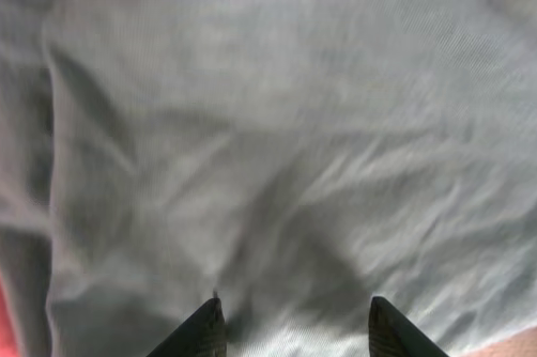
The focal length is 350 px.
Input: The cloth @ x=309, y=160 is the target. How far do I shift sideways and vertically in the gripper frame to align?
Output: right by 0.4cm, up by 3.7cm
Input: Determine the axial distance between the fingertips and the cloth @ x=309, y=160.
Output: approximately 2.2cm
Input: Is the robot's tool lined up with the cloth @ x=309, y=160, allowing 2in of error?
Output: yes
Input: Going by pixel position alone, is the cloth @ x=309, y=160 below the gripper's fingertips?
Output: no
